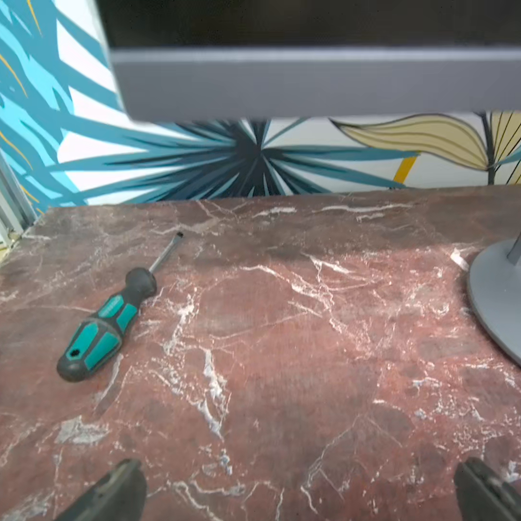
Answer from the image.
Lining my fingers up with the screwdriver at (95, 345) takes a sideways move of 14 centimetres left.
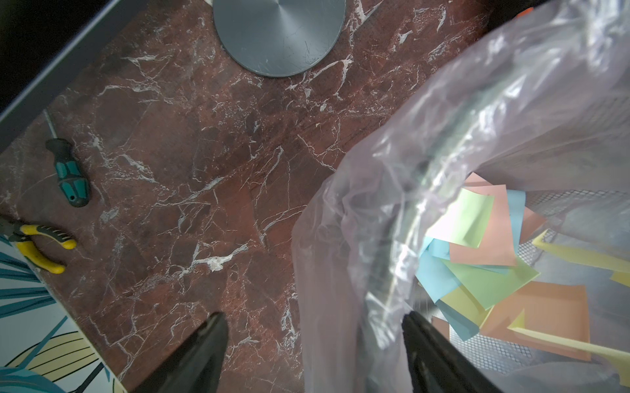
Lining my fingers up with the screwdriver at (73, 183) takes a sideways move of 35 centimetres left.
